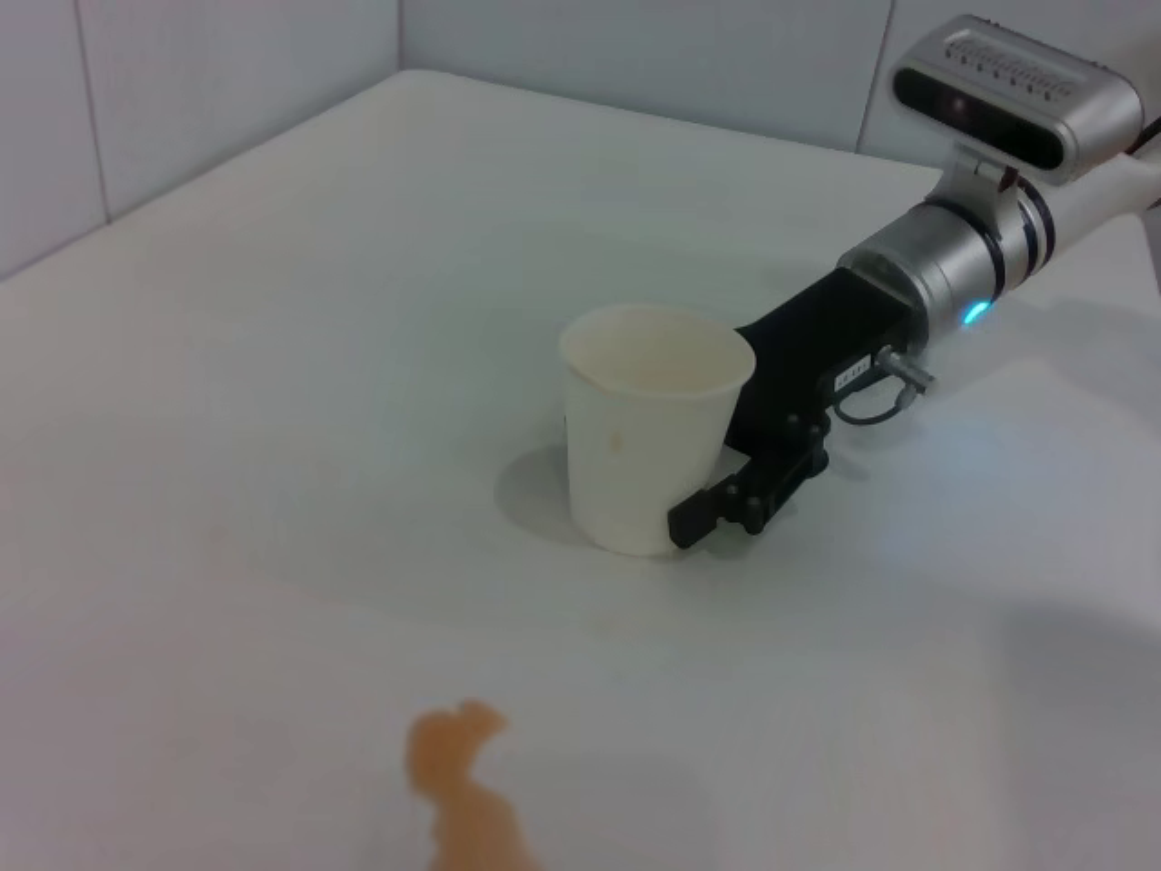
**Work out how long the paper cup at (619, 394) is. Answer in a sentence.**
That's around 3.8 inches.

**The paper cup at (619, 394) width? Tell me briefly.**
Looks like 2.4 inches.

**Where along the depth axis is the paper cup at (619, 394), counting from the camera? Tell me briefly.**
Looks like 15.2 inches.

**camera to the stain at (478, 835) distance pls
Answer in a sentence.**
Its depth is about 12.8 inches.

